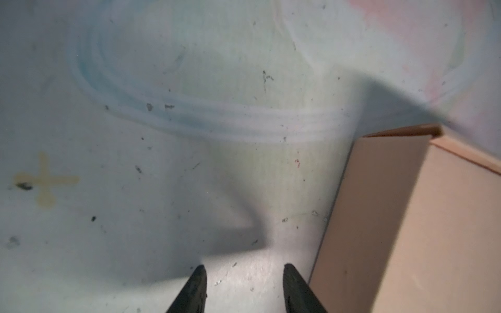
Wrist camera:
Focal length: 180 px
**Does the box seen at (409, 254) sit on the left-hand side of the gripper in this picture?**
No

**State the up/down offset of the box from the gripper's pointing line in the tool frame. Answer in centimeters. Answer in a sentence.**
The end-effector-frame vertical offset from the gripper line to the box comes out to 2.1 cm up.

